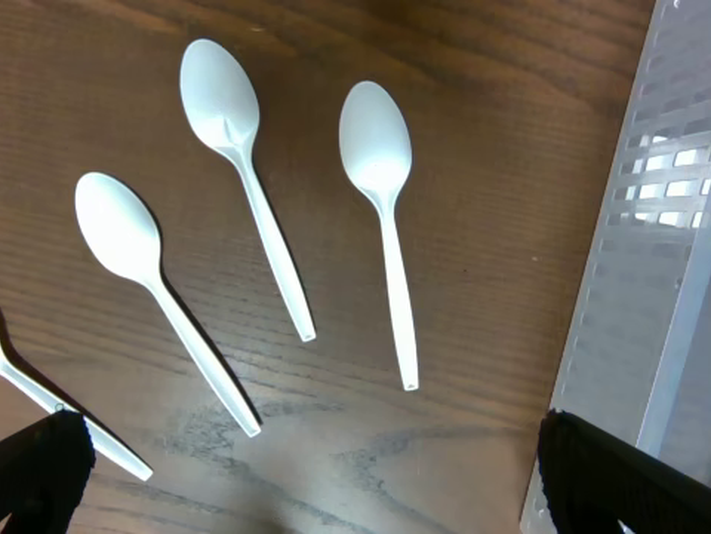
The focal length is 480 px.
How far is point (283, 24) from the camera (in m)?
0.250
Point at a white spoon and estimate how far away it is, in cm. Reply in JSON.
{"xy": [372, 128], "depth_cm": 25.2}
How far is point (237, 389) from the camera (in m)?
0.271
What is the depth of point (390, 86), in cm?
25.5
